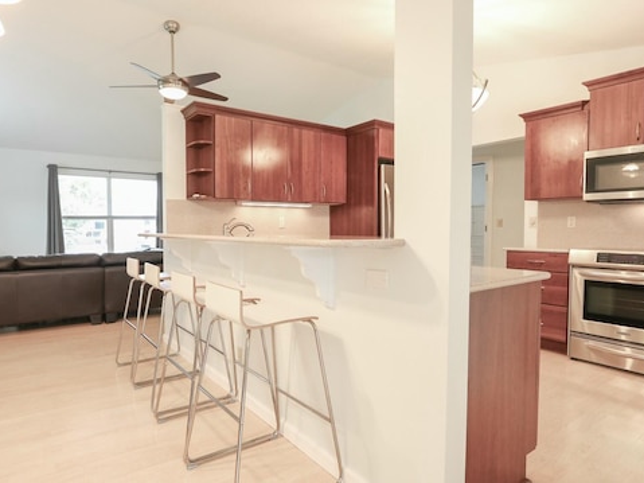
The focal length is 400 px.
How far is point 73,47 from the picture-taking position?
445cm

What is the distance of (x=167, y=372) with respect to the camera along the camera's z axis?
3.11 m

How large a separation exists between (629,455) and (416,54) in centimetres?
223

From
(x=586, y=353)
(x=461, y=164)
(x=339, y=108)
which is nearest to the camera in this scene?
(x=461, y=164)

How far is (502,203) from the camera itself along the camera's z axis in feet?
19.0

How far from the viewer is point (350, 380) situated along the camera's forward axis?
1.76 m

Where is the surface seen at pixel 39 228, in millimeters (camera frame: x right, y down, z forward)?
(-5047, -241, 6830)

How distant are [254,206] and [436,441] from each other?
346 centimetres

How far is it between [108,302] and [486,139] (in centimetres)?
475

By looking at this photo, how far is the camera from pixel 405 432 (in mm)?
1521

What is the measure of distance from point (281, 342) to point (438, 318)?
110 centimetres

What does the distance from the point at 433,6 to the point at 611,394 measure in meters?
2.87

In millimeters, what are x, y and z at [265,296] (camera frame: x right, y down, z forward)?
(-345, 333, 2394)

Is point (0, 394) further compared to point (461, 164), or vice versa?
point (0, 394)

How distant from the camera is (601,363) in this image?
340 cm

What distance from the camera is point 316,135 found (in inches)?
188

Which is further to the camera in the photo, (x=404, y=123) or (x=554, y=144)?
(x=554, y=144)

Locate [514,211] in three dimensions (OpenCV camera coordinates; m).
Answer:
(2.63, -0.41, 5.66)

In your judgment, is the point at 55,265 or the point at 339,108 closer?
the point at 55,265

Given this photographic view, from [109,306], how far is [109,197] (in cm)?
393

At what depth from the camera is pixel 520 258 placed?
12.9ft

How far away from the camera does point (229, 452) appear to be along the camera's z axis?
6.62ft

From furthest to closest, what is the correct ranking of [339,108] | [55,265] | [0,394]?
[339,108], [55,265], [0,394]
